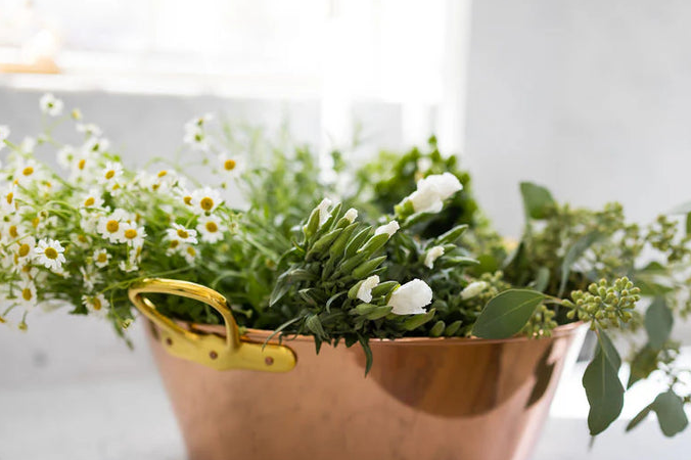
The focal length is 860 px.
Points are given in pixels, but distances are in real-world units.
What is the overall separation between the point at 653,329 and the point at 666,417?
0.09 m

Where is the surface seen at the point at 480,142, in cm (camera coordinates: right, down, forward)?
(20, -13, 125)

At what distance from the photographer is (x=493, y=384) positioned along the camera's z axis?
606 mm

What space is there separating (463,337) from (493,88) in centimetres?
73

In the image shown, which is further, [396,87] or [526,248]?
[396,87]

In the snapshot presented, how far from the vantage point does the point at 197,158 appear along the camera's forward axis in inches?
42.1

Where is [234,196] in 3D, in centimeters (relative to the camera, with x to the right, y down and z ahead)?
(-14, -4, 111)

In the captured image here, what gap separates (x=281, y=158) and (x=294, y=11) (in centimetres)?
43

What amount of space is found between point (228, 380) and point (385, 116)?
2.08ft

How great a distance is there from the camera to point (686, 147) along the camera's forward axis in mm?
1294

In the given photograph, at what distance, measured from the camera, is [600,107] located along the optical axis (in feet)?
4.33

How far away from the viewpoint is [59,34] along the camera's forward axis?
1076 mm

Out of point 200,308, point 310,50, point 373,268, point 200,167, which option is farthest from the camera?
point 310,50

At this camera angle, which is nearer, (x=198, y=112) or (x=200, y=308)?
(x=200, y=308)

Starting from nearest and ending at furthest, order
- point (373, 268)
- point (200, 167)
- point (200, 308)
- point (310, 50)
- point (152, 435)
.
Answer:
point (373, 268) < point (200, 308) < point (152, 435) < point (200, 167) < point (310, 50)

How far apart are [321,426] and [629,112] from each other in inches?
35.3

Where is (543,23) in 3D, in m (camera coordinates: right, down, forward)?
(0.30, -0.31, 1.29)

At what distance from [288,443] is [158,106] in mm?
553

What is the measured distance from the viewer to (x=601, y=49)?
51.5 inches

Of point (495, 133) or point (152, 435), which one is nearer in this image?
point (152, 435)

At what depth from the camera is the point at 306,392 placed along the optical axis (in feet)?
1.97

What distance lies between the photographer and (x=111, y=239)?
60 cm

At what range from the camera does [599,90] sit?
4.32 ft
